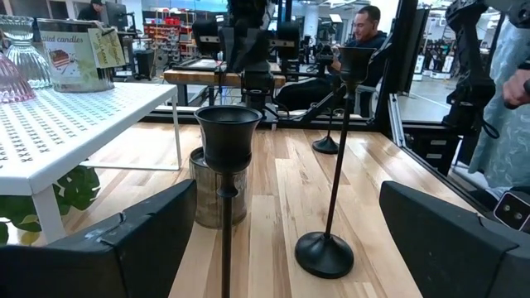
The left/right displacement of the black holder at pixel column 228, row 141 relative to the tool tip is 2.8 centimeters to the left.
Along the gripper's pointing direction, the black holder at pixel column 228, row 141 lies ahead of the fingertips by 2.1 centimeters.
